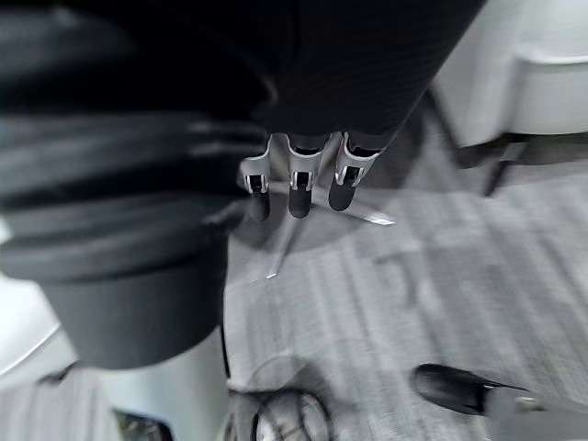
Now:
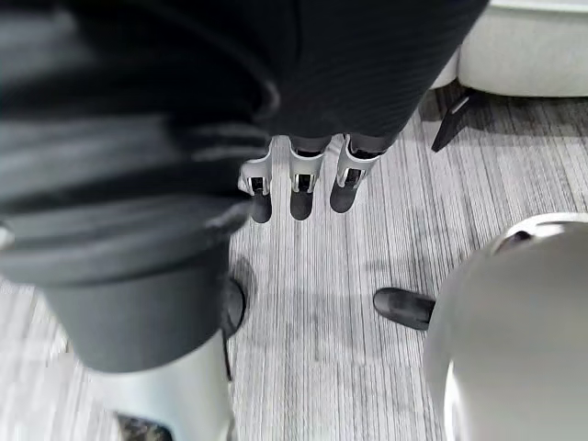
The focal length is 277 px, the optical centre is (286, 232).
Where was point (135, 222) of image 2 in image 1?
on the gripper
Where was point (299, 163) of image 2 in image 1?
moved
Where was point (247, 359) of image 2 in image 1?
out of view
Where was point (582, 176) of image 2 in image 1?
out of view
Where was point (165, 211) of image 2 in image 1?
on the gripper
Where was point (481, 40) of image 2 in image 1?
[543, 101]
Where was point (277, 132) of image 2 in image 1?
on the gripper
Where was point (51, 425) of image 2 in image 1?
out of view
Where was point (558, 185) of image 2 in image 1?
out of view
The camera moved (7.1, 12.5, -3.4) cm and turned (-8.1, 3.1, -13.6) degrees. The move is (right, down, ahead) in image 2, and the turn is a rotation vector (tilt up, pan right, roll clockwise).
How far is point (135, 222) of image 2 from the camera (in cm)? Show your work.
Same point in image 1: it moves with the camera, so can't triangulate
Depth ≈ 5.0 cm
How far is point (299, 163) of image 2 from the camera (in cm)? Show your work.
Same point in image 1: it moved, so can't triangulate
Depth ≈ 12.6 cm
